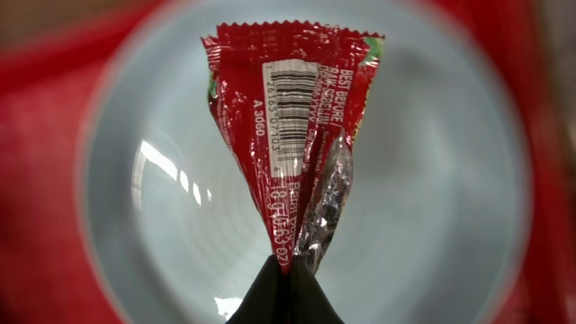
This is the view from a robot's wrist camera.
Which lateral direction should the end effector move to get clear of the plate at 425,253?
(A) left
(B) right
A
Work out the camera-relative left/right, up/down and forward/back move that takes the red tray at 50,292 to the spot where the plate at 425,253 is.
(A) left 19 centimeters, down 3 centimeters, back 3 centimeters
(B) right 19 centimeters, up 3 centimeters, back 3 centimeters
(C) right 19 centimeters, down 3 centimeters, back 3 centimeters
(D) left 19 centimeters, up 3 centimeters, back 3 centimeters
B
